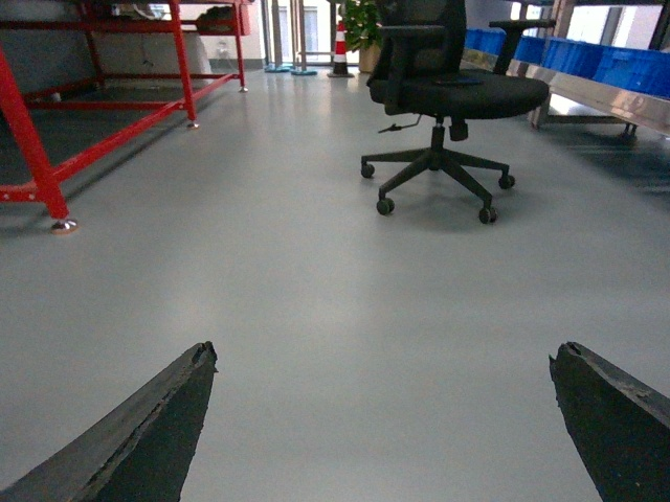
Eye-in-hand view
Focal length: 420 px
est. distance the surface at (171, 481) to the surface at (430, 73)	5.9 feet
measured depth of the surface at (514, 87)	4.6 feet
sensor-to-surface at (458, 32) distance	5.4 feet
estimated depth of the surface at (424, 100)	4.3 feet
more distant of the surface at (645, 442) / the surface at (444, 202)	the surface at (444, 202)
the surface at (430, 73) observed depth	5.4 feet
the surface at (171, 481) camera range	0.3 feet
